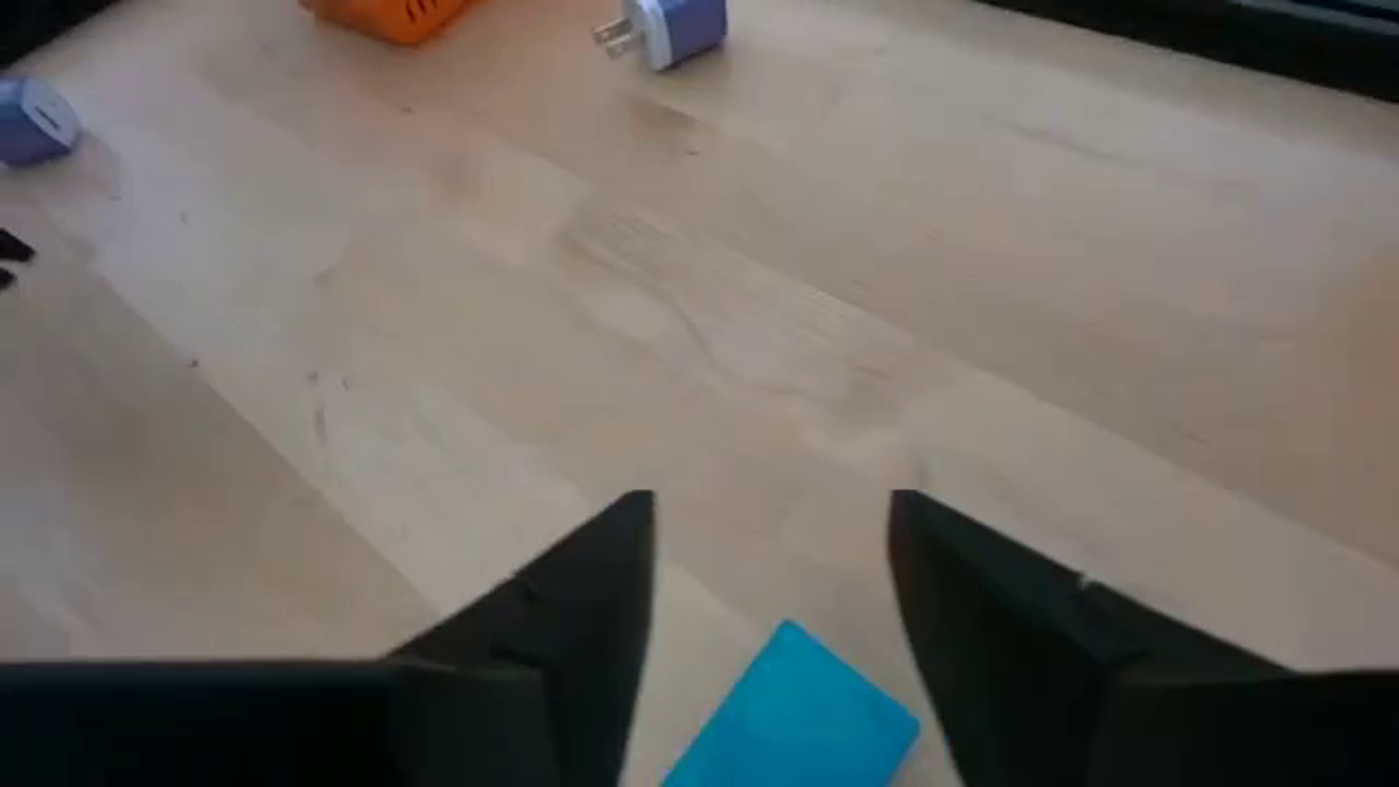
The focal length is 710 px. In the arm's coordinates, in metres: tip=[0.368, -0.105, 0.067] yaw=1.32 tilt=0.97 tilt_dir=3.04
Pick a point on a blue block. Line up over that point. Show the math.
Blue block: at (809, 729)
Where the gripper would land: (804, 619)
Gap right in the image: about 0.000 m
Gap up in the image: about -0.022 m
Image right, in the arm's axes = (cos(yaw), sin(yaw)) = (cos(1.32), sin(1.32)) = (0.248, 0.969)
Image up, in the arm's axes = (-sin(yaw), cos(yaw)) = (-0.969, 0.248)
Move = gap right * image right + gap up * image up = 0.000 * (0.248, 0.969) + (-0.022) * (-0.969, 0.248) = (0.021, -0.005) m
Goal = tip + move = (0.368, -0.105) + (0.021, -0.005) = (0.389, -0.110) m
Distance to move = sqrt(0.021^2 + (-0.005)^2) = 0.022 m
Lined up before the move (within 0.02 m)? 0.022 >= 0.02, so no
